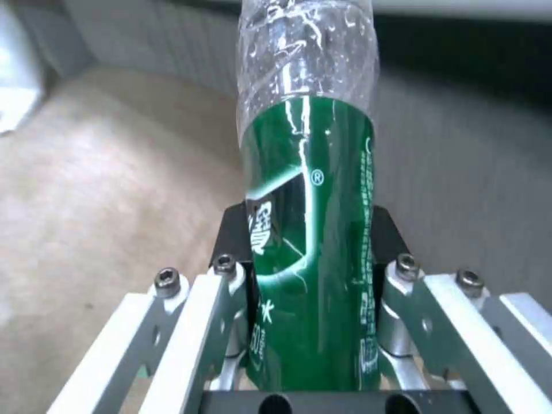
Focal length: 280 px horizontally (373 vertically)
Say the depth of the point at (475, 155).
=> 250mm
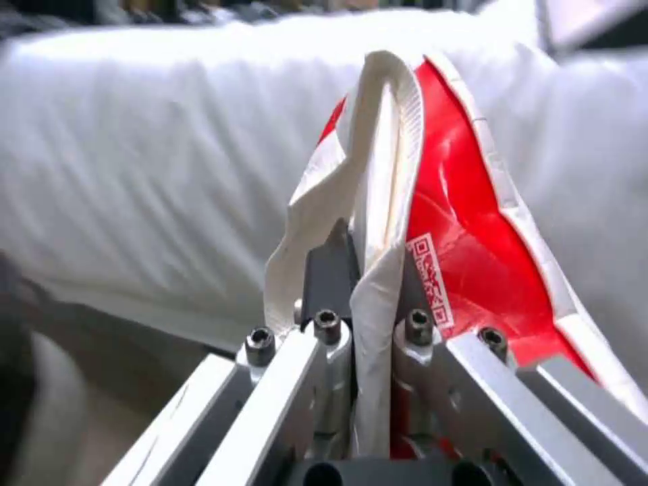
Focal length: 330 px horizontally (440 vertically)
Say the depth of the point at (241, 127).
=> 325mm
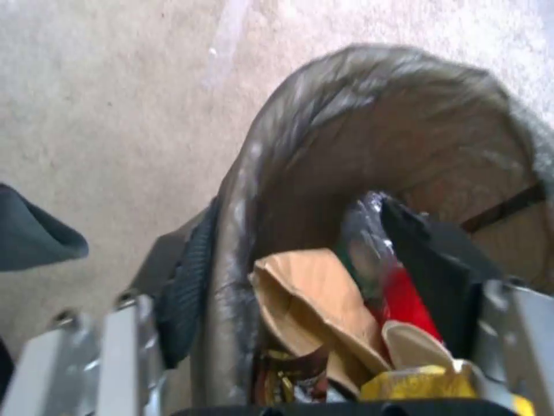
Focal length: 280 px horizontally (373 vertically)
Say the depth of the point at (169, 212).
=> 430mm
